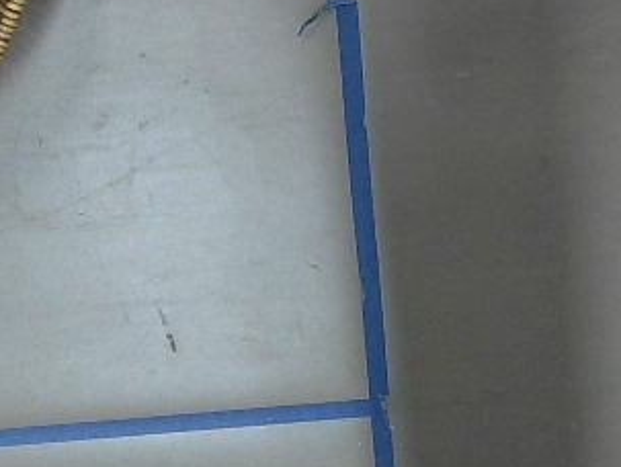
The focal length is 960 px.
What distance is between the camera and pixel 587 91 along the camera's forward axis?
1.444ft

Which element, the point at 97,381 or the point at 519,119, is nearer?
the point at 519,119

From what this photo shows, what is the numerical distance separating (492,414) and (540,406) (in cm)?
2.4

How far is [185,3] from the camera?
430 millimetres

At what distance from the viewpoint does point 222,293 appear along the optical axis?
0.48 meters

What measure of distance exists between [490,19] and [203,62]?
13.2cm

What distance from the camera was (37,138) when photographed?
1.482 ft

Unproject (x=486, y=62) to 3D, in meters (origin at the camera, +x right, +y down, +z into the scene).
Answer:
(0.081, -0.079, 0.437)

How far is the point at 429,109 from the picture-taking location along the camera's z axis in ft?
1.46

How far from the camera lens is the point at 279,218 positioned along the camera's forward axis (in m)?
0.46

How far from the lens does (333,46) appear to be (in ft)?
1.43

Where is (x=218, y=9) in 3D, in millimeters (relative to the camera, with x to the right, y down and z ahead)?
(-42, -102, 431)

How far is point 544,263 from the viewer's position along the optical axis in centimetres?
46.8

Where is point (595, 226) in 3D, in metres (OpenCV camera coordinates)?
(0.137, -0.004, 0.461)

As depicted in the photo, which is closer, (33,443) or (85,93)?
(85,93)

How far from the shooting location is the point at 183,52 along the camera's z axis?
1.435ft

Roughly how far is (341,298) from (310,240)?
34mm

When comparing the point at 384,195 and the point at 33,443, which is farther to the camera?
the point at 33,443

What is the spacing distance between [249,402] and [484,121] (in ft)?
0.61

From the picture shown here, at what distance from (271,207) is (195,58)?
0.08m

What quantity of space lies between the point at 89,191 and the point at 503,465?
254 millimetres
